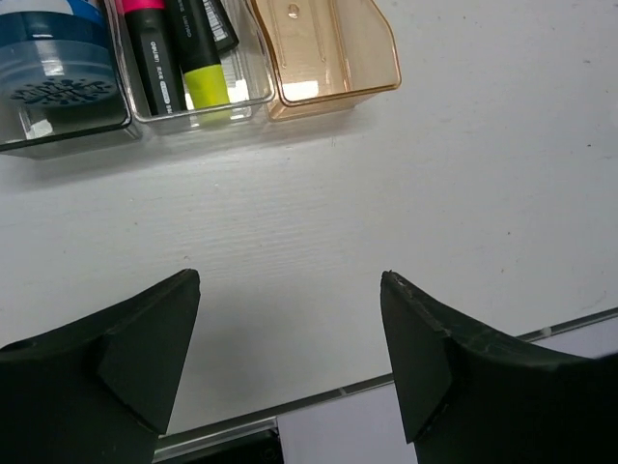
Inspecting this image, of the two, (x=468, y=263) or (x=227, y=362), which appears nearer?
(x=227, y=362)

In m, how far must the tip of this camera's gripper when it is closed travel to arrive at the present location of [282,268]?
0.149

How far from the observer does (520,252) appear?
353 mm

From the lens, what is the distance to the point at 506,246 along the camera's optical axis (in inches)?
13.72

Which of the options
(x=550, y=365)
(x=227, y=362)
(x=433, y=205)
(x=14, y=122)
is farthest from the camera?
(x=433, y=205)

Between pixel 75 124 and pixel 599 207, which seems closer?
pixel 75 124

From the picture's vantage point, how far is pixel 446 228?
1.086 ft

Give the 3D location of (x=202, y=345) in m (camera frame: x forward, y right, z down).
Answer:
(0.289, -0.076, 0.084)

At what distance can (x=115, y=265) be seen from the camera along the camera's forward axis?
268 millimetres

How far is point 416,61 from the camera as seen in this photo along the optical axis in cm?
30.9

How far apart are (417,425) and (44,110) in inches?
10.92

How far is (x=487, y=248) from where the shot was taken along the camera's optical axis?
344mm

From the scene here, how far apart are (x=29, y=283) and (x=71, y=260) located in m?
0.031

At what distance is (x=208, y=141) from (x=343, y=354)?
202 millimetres

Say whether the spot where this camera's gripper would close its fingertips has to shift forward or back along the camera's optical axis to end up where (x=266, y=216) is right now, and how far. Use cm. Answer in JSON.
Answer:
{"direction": "forward", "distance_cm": 14.1}

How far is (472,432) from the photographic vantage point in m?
0.069

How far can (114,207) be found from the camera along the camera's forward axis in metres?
0.264

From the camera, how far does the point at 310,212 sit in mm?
299

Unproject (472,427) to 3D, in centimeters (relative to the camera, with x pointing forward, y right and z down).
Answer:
(6.9, 3.1, 3.5)

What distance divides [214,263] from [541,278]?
30.7 cm

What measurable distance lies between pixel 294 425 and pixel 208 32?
0.988ft

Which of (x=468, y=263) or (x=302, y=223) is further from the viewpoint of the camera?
(x=468, y=263)

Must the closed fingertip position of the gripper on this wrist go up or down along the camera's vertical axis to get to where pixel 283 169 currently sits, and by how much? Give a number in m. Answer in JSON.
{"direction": "up", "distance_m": 0.067}

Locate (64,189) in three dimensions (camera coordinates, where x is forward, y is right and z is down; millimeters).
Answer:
(255, -161, -31)

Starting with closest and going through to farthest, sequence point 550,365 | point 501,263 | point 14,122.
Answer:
point 550,365, point 14,122, point 501,263

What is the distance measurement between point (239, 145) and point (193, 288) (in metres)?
0.161

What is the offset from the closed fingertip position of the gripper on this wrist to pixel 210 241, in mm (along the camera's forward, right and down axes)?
(133, -62, -13)
